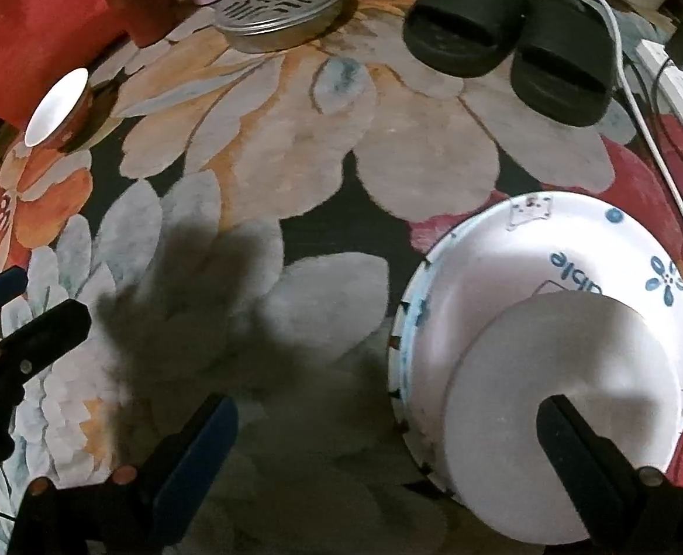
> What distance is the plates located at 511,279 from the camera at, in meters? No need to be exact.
0.19 metres
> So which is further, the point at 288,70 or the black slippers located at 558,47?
the point at 288,70
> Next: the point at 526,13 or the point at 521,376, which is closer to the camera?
the point at 521,376
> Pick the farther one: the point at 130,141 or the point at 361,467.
the point at 130,141
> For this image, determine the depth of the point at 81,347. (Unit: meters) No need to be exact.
0.25 metres
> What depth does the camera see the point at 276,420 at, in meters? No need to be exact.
0.22 metres
